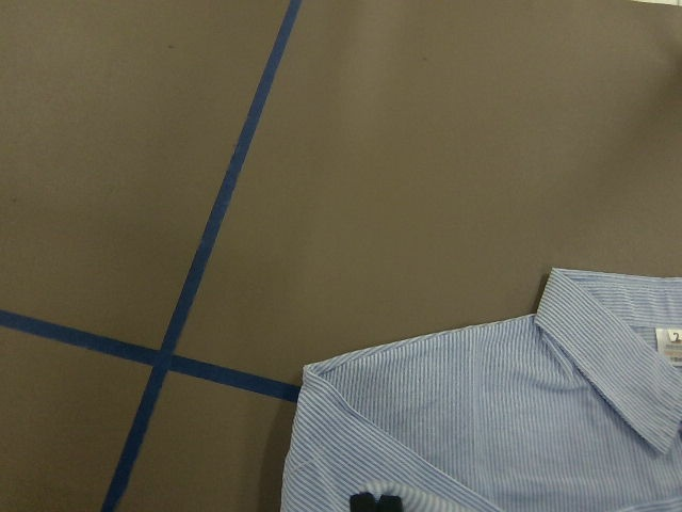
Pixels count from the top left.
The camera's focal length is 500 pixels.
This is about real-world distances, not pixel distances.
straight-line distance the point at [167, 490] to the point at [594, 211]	34 cm
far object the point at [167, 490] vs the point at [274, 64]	the point at [274, 64]
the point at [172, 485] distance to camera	29 cm
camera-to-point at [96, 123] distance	38 cm
